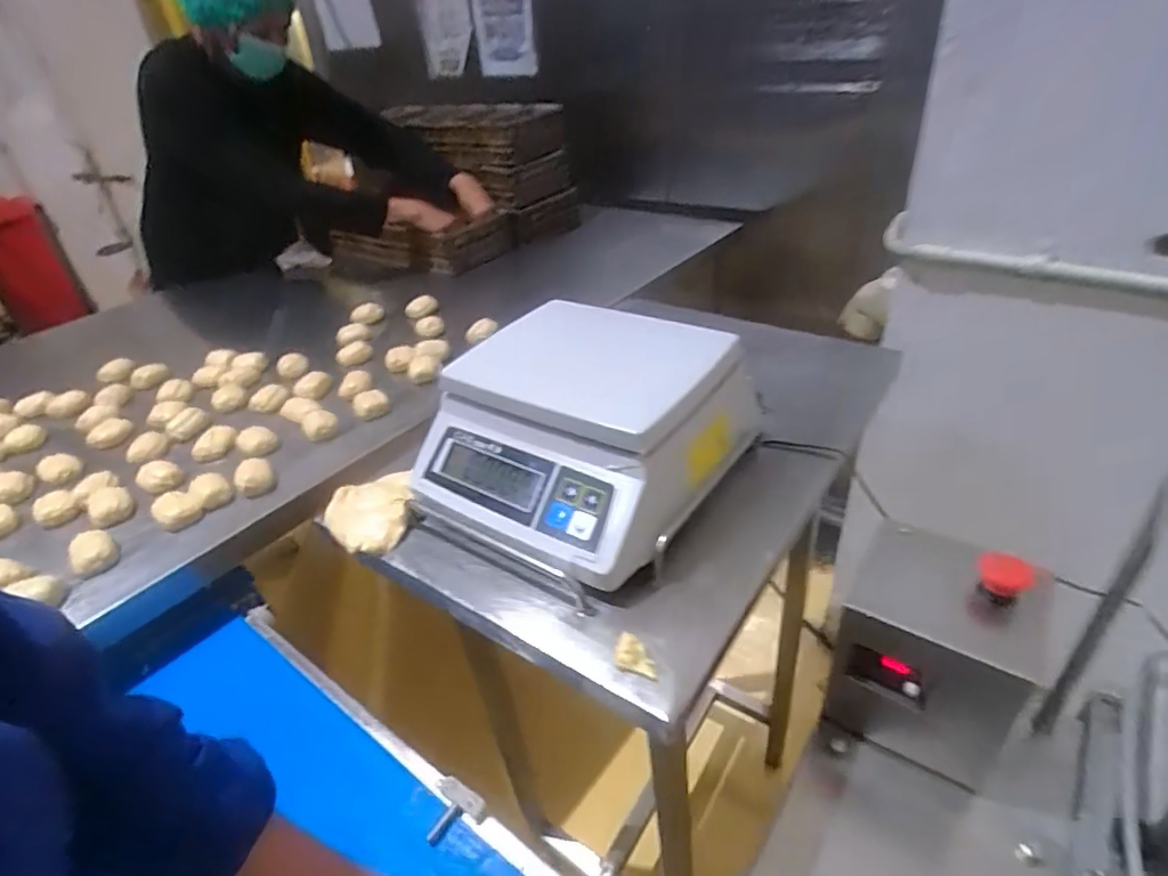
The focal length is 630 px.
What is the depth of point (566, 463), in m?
0.56
